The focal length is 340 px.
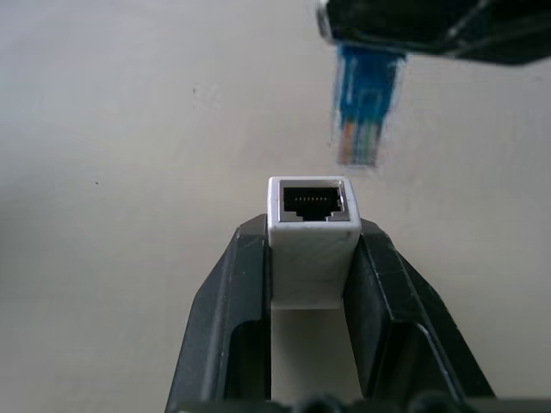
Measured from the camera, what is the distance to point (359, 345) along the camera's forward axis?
0.071 metres

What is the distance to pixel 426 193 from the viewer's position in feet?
0.393

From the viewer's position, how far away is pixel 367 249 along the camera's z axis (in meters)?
0.074

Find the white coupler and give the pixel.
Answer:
(312,228)

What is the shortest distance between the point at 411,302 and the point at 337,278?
23mm

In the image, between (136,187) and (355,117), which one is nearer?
(355,117)

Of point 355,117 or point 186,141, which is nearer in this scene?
point 355,117

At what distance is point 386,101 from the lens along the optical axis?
6.7 centimetres

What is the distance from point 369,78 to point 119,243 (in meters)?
0.092

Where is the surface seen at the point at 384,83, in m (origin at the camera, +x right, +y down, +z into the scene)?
(0.021, -0.024, 0.065)

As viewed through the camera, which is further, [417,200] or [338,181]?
[417,200]

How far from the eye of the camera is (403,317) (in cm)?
6.0

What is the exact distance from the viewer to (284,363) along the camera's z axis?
0.278 feet

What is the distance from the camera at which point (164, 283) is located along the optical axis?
4.05 inches

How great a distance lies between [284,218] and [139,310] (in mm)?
55

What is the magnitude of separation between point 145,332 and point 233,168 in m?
0.065

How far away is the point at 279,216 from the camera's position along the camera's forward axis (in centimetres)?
7.7

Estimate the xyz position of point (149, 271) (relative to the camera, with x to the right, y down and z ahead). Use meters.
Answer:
(-0.039, 0.020, 0.106)
